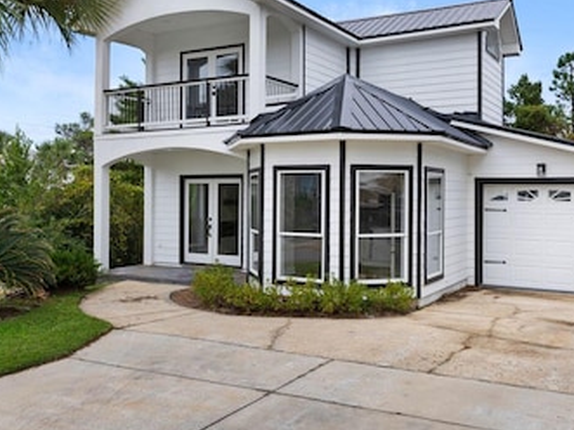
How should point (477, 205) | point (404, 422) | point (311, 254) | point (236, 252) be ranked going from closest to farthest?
point (404, 422)
point (311, 254)
point (477, 205)
point (236, 252)

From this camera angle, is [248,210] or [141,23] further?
[141,23]

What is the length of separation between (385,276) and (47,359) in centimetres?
543

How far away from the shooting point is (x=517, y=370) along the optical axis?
6468mm

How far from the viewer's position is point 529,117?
28.3m

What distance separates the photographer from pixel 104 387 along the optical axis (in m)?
6.05

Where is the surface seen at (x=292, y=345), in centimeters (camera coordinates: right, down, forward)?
(8, 164, 764)

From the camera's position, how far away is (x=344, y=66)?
588 inches

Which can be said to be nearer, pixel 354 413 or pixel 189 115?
pixel 354 413

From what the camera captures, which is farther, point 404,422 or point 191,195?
point 191,195

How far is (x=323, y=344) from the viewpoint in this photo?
771 centimetres

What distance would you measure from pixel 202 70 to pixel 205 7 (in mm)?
2219

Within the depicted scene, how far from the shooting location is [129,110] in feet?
64.0

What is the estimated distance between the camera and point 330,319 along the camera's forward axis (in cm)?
924

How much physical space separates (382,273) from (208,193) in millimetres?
6160

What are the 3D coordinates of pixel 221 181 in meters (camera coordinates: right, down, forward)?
(-1.59, -0.84, 14.77)

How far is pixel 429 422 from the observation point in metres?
5.00

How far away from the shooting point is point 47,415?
209 inches

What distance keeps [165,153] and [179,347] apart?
8445mm

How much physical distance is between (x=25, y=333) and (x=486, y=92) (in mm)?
10873

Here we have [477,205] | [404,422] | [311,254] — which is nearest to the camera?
[404,422]

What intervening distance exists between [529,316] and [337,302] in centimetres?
306

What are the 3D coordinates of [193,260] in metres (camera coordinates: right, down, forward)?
(-2.32, 1.13, 15.26)
